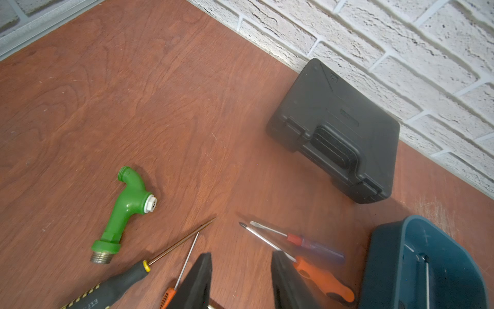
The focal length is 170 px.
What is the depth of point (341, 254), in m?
0.289
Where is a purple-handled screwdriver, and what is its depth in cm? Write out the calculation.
Position in the image: (297, 239)
Edges: (267, 226), (344, 260)
Size in pixels = √((344 − 267)² + (260 − 226)²) = 84 px
True size ≈ 14.4 cm
Depth = focal length × true size / size in pixels = 170 × 14.4 / 84 = 29.1 cm
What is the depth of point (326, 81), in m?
0.342
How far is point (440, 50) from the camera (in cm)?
33.0
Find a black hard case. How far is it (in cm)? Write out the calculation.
Position in the image: (326, 122)
Edges: (287, 92), (393, 174)
Size in pixels = √((393 − 287)² + (174 − 92)²) = 134 px
True size ≈ 22.8 cm
Depth = focal length × true size / size in pixels = 170 × 22.8 / 134 = 28.9 cm
